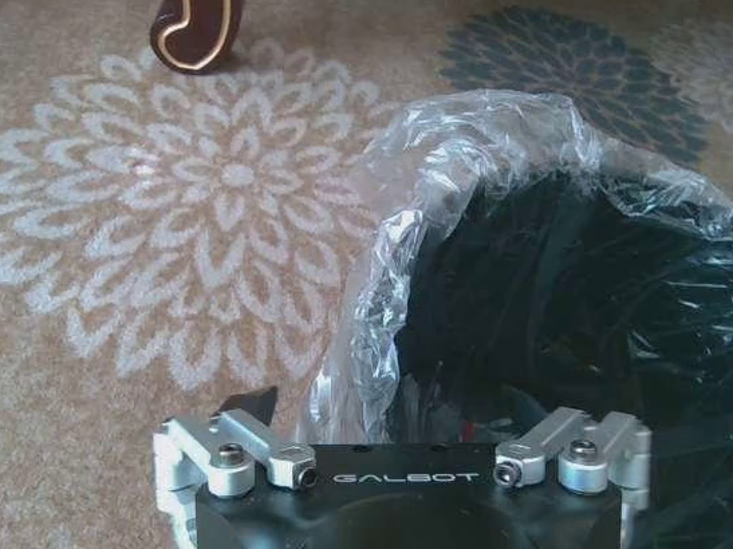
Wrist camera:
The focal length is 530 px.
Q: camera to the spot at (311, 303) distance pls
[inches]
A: 18.3 in.
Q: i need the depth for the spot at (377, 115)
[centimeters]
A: Around 61.2 cm.
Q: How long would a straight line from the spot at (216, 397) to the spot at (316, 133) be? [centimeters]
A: I'd say 31.0 cm.
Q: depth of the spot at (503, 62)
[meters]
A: It's roughly 0.718 m from the lens.
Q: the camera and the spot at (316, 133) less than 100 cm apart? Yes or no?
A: yes
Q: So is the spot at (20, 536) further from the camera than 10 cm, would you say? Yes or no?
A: yes
